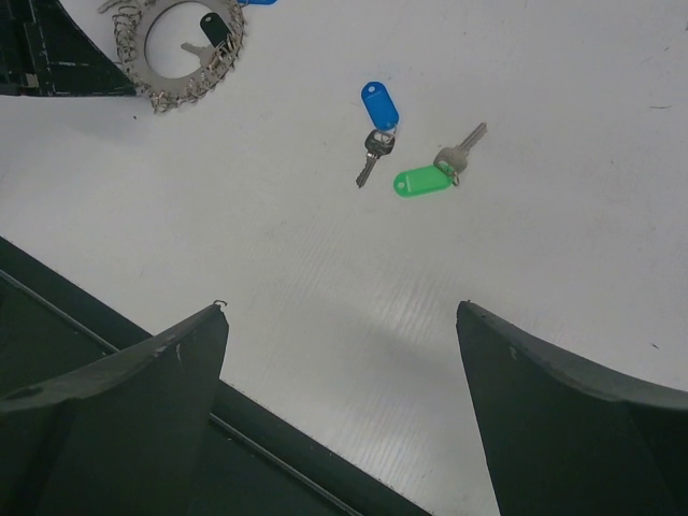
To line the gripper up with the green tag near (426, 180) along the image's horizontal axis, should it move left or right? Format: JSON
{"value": "right"}
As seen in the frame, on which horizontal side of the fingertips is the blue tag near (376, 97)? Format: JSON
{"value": "right"}
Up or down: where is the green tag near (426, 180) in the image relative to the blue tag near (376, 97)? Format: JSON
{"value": "down"}
